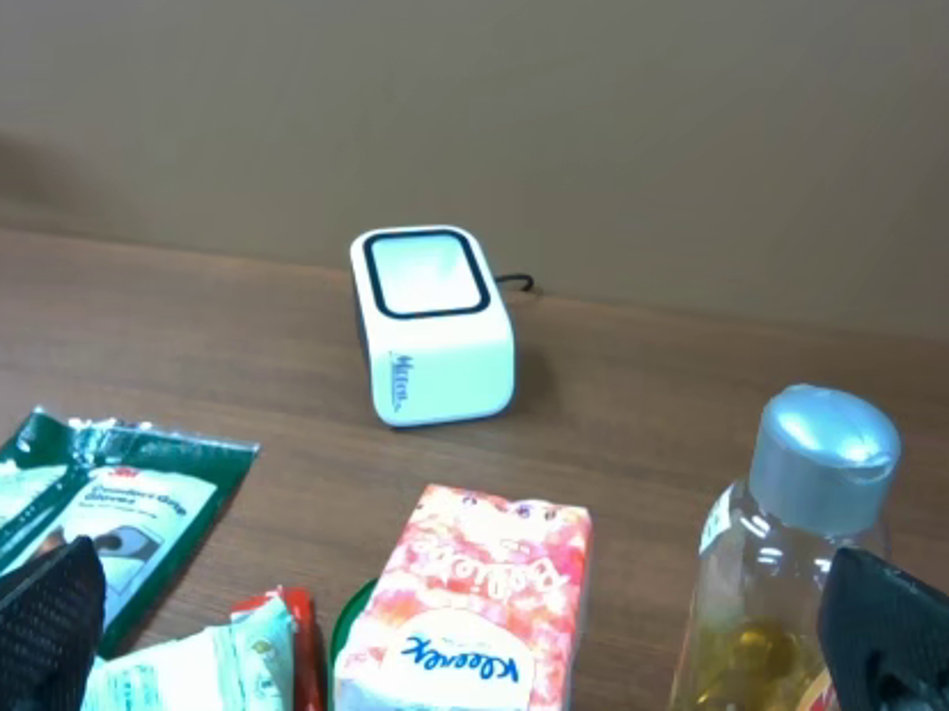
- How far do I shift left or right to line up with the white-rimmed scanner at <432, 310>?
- 0.8 inches to the left.
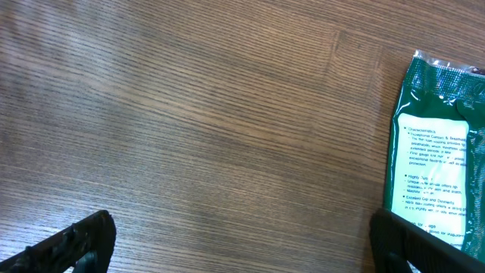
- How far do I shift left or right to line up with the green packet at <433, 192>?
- 5.5 inches to the right.
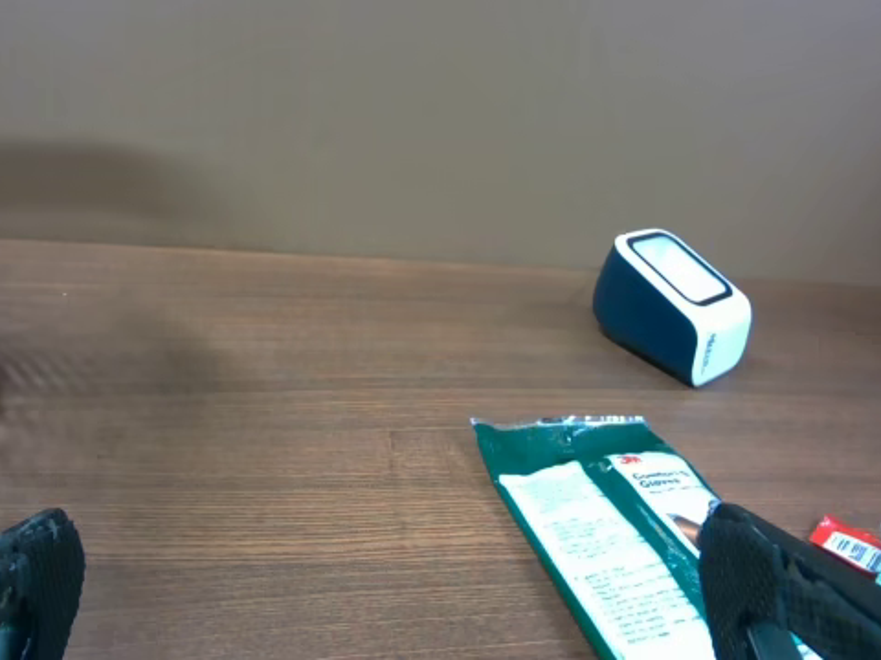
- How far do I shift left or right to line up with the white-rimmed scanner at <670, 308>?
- 8.6 inches to the right.
